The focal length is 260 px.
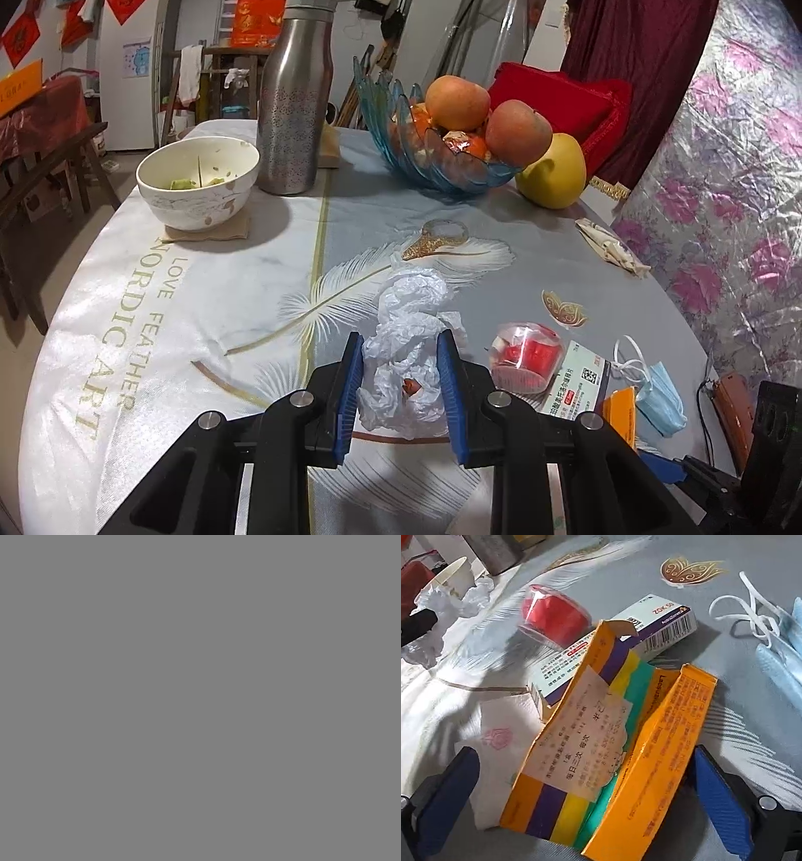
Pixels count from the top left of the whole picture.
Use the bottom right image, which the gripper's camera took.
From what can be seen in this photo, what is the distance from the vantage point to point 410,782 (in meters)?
0.172

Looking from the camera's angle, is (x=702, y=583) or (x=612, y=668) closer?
(x=612, y=668)

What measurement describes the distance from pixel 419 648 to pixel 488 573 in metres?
0.280

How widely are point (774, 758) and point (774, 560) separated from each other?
0.540ft

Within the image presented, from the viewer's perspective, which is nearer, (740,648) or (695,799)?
(695,799)

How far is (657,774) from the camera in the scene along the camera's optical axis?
9.9 cm

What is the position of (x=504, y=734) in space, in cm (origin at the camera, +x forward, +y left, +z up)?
(16.1, 6.3, -2.4)

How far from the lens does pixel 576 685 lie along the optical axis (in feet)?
0.367

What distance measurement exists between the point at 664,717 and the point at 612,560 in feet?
0.624

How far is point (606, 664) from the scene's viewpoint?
0.119 m

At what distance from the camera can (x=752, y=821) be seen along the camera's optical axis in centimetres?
6.4

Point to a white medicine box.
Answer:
(652, 628)

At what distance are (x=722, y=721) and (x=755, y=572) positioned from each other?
130mm

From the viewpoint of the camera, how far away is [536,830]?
0.101 metres

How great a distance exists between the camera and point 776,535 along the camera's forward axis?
0.176m

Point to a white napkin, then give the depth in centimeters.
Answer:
(503, 726), 16.5 centimeters

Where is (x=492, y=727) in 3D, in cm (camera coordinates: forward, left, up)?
(16.7, 7.4, -2.1)

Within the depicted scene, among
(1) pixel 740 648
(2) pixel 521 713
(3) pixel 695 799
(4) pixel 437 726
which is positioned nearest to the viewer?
(3) pixel 695 799
